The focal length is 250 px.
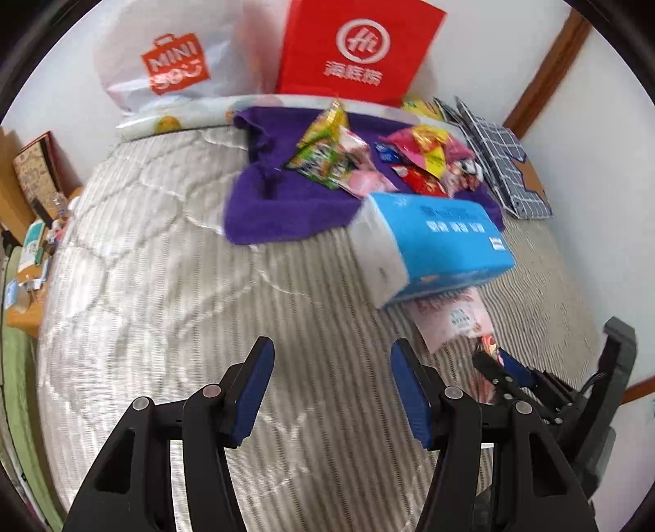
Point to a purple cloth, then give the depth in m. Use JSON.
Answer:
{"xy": [269, 205], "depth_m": 0.194}

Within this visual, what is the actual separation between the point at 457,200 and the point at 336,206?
12.8 cm

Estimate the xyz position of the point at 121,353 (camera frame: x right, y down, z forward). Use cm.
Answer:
(-16.5, 5.9, 13.9)

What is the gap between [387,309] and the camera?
0.704 feet

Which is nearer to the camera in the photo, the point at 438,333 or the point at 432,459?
the point at 432,459

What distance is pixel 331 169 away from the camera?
0.257 m

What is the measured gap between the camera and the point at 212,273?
192 mm

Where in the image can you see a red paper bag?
(356, 49)

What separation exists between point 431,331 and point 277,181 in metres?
0.217

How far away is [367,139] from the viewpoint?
1.132 ft

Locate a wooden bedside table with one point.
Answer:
(24,319)

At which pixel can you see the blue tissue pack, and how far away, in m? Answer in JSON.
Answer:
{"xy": [442, 245], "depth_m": 0.187}

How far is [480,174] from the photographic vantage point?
0.958 ft

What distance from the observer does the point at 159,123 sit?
241mm

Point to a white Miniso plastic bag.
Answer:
[172,61]

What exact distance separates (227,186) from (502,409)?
0.945 ft

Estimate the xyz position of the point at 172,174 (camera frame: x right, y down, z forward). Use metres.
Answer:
(-0.189, -0.122, 0.235)

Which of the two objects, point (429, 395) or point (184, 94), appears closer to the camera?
point (429, 395)

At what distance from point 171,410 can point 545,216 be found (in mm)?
679

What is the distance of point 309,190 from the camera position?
0.259 m

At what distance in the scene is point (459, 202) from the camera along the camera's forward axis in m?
0.229

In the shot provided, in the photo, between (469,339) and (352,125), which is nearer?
(469,339)

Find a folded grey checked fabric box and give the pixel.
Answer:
(503, 163)
